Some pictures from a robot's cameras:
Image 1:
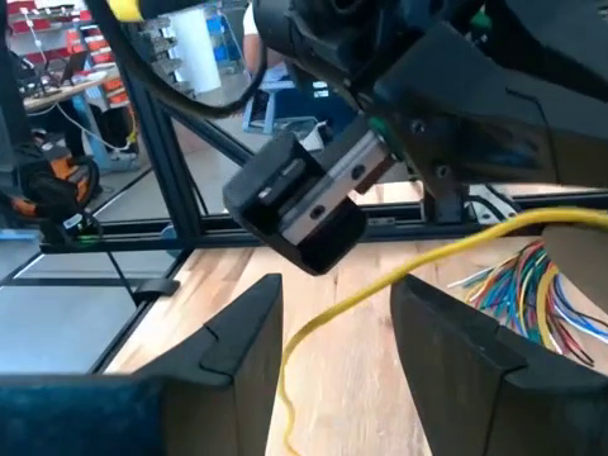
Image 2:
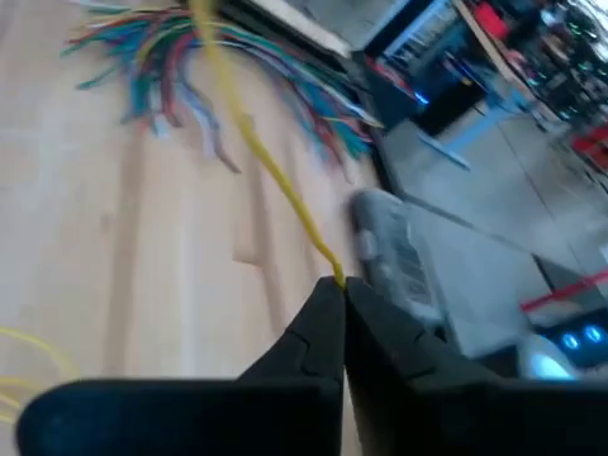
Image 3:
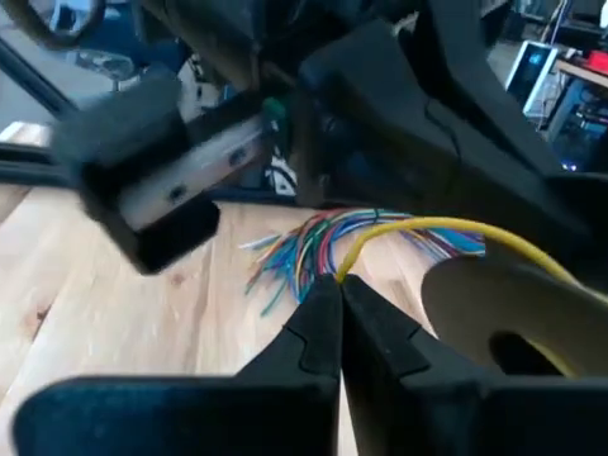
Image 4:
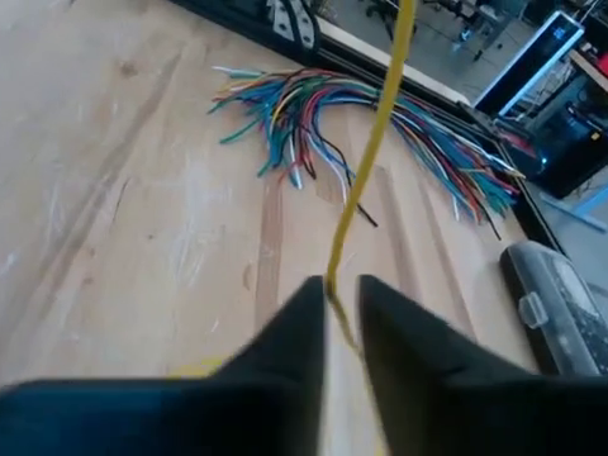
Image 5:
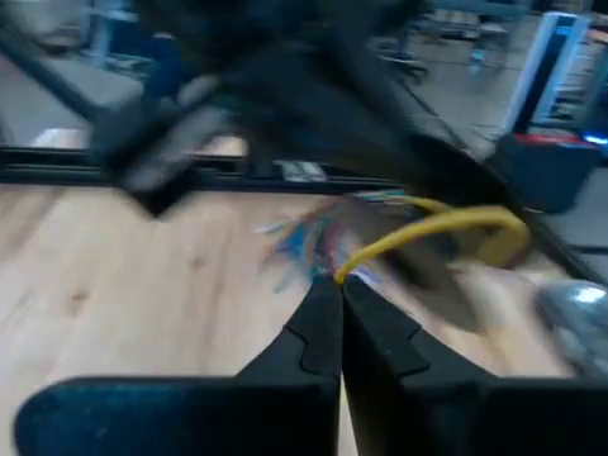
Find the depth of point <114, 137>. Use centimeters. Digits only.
15.4

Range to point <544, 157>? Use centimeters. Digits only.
184.8

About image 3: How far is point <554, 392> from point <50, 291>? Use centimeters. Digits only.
40.6

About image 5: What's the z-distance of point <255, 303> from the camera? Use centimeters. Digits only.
40.0

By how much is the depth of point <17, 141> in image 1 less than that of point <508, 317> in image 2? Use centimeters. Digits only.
183.9

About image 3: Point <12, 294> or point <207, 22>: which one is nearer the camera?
point <207, 22>

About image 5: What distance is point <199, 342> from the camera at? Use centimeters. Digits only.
35.6

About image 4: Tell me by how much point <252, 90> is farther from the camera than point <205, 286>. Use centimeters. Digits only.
13.8

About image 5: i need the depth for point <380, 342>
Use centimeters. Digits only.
6.9

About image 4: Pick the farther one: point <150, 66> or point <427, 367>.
point <150, 66>

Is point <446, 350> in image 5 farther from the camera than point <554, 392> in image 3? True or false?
True.

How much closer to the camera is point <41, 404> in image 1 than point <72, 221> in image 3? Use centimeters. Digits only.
40.7

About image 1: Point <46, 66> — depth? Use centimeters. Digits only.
297.4

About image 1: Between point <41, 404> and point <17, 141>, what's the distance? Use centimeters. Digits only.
65.8

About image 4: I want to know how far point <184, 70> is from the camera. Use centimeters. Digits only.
34.0

